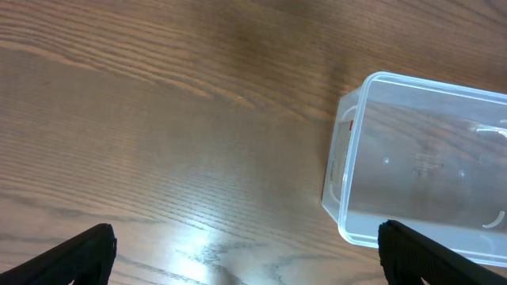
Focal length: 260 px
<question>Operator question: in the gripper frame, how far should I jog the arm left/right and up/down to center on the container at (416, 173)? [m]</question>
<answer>Right: 0.237 m, then down: 0.135 m</answer>
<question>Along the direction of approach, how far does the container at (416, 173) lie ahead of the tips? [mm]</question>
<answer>248 mm</answer>
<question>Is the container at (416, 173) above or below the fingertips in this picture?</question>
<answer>Above</answer>
